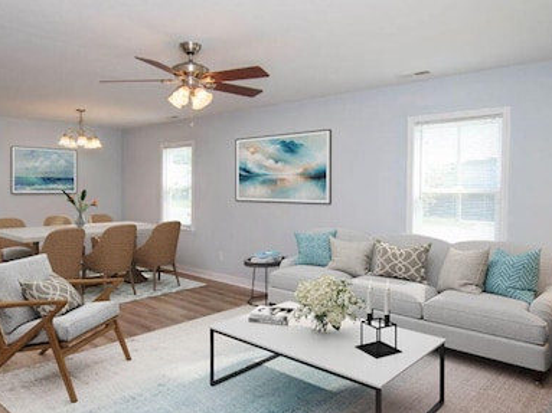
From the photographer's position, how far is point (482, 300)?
11.7 ft

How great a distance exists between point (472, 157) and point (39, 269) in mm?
3921

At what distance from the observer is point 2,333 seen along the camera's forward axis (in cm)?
285

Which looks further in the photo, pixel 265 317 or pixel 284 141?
pixel 284 141

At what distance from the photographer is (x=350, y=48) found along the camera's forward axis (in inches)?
136

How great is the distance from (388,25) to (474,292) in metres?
2.27

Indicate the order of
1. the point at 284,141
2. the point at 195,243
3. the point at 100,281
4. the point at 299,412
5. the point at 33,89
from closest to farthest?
the point at 299,412 < the point at 100,281 < the point at 33,89 < the point at 284,141 < the point at 195,243

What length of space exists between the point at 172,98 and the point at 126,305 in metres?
2.93

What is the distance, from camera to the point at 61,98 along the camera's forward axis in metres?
5.21

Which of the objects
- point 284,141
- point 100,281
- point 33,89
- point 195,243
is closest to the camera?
point 100,281

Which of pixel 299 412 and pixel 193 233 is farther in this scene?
pixel 193 233

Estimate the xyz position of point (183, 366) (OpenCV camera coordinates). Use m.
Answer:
(-0.72, 1.23, 3.34)

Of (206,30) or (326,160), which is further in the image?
(326,160)

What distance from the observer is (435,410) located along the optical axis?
2.78 metres

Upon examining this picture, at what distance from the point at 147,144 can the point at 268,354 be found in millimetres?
5157

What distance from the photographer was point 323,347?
8.87ft

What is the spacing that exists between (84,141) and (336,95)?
331cm

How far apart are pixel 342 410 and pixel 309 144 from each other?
337 centimetres

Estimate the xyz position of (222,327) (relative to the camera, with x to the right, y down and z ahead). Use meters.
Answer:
(-0.38, 0.84, 3.04)

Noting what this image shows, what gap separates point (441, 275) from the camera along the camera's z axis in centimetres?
402

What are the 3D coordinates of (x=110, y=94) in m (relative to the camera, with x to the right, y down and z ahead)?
(-1.94, -1.31, 4.98)

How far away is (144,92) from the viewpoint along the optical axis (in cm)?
492

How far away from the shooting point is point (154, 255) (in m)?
5.72
